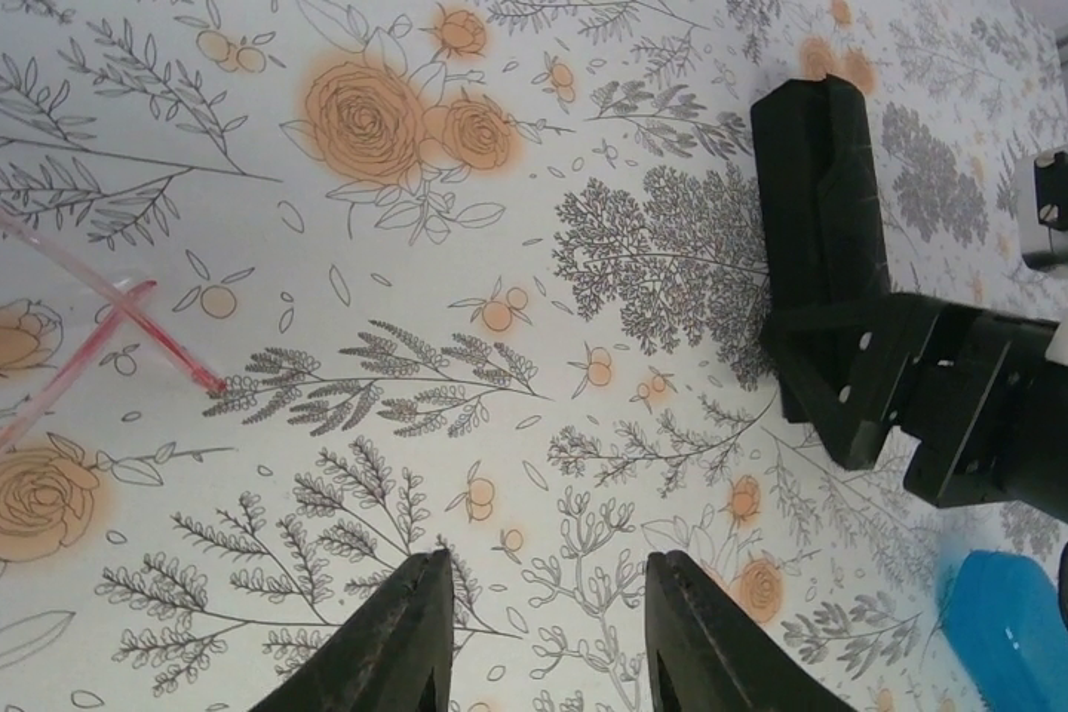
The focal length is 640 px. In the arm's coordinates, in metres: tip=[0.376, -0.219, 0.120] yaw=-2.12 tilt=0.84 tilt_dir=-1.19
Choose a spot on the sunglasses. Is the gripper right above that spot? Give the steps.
Sunglasses: at (89, 278)
Going straight down, the gripper lands at: (338, 537)
Error right in the picture ≈ -0.068 m
Error up in the picture ≈ 0.067 m
Picture right, in the arm's axes = (cos(yaw), sin(yaw)) = (cos(-2.12), sin(-2.12)) = (-0.522, -0.853)
Picture up, in the arm's axes = (-sin(yaw), cos(yaw)) = (0.853, -0.522)
Move = error right * picture right + error up * picture up = -0.068 * (-0.522, -0.853) + 0.067 * (0.853, -0.522) = (0.093, 0.023) m
Goal = tip + move = (0.376, -0.219) + (0.093, 0.023) = (0.469, -0.196) m
Distance to move = sqrt(0.093^2 + 0.023^2) = 0.096 m
Lined up (within 0.02 m)? 0.096 >= 0.02, so no
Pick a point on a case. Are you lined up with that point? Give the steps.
Case: at (822, 223)
Going straight down, the gripper lands at: (338, 537)
Error right in the picture ≈ 0.199 m
Error up in the picture ≈ 0.129 m
Picture right, in the arm's axes = (cos(yaw), sin(yaw)) = (cos(-2.12), sin(-2.12)) = (-0.522, -0.853)
Picture up, in the arm's axes = (-sin(yaw), cos(yaw)) = (0.853, -0.522)
Move = error right * picture right + error up * picture up = 0.199 * (-0.522, -0.853) + 0.129 * (0.853, -0.522) = (0.006, -0.237) m
Goal = tip + move = (0.376, -0.219) + (0.006, -0.237) = (0.382, -0.456) m
Distance to move = sqrt(0.006^2 + (-0.237)^2) = 0.237 m
Lined up (within 0.02 m)? 0.237 >= 0.02, so no
